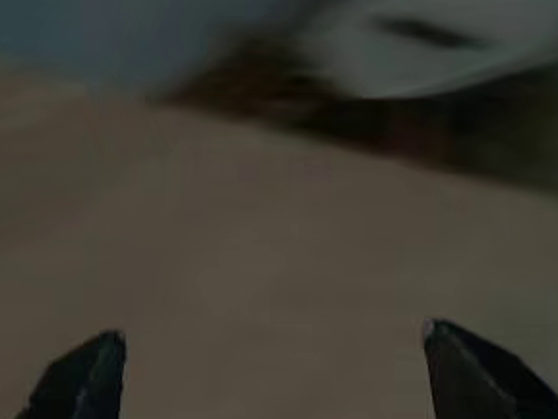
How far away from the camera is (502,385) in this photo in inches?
3.48

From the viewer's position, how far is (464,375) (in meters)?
0.097

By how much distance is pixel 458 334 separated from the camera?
10.3 centimetres

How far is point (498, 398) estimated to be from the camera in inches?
3.44
